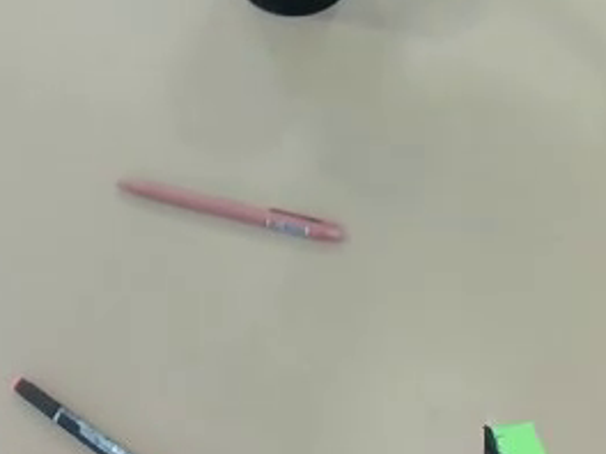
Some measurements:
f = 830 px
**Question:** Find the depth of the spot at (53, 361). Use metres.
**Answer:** 0.478 metres.

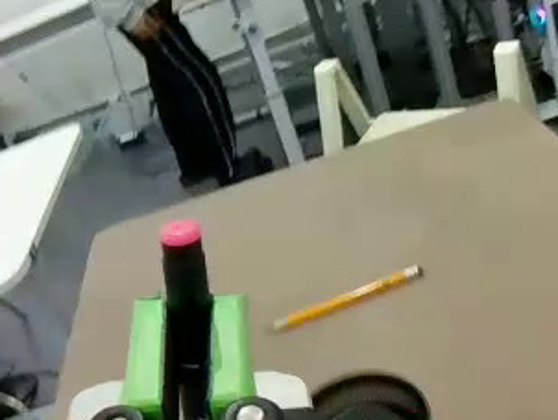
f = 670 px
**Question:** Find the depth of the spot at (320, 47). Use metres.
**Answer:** 3.445 metres.

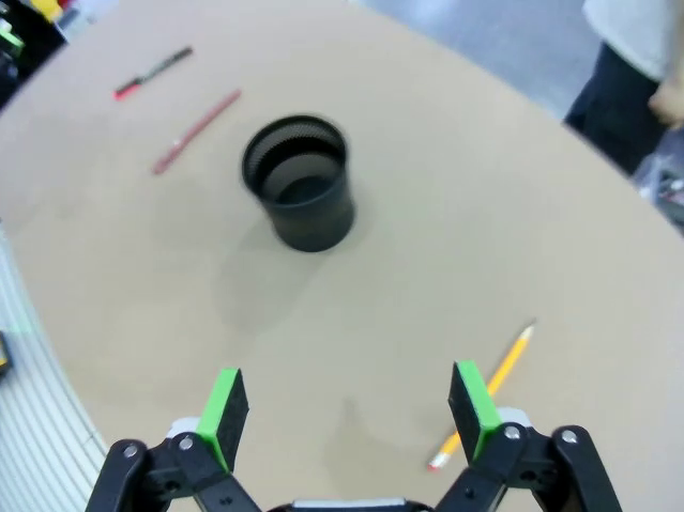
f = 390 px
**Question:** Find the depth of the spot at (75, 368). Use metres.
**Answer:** 0.347 metres.

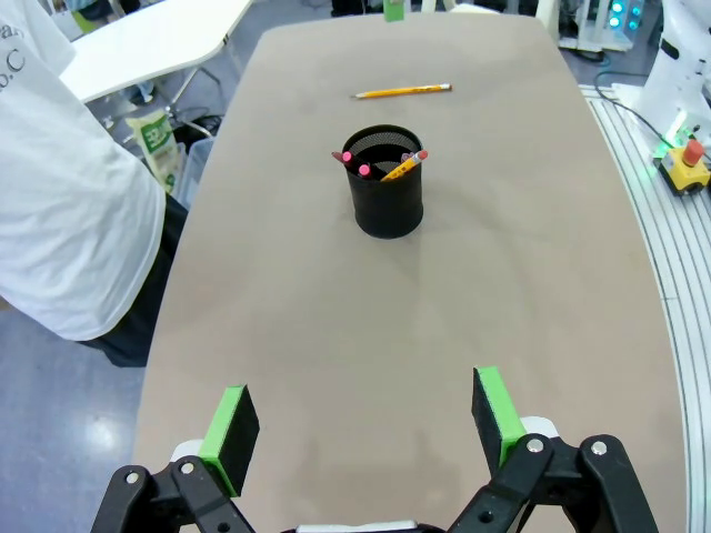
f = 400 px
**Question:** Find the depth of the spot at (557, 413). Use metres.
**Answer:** 0.346 metres.

